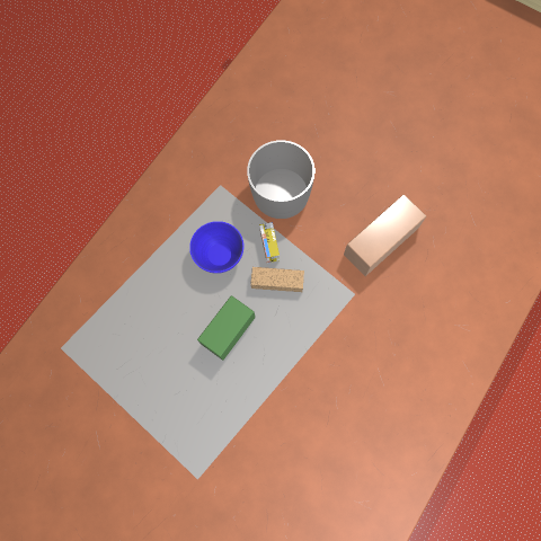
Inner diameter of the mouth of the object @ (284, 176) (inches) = 4.4 inches
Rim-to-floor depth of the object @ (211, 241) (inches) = 1.8 inches
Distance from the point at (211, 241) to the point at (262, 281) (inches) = 4.9 inches
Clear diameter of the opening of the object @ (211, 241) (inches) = 3.6 inches
